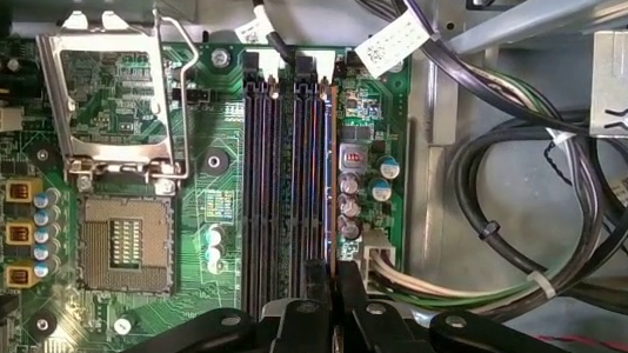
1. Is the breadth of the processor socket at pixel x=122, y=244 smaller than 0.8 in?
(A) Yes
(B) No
B
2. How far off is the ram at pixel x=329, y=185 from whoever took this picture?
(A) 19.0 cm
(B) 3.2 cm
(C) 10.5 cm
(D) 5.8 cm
A
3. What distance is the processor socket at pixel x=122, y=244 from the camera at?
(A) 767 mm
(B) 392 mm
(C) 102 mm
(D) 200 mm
D
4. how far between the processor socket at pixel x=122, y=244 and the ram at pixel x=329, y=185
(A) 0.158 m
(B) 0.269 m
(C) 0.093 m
C
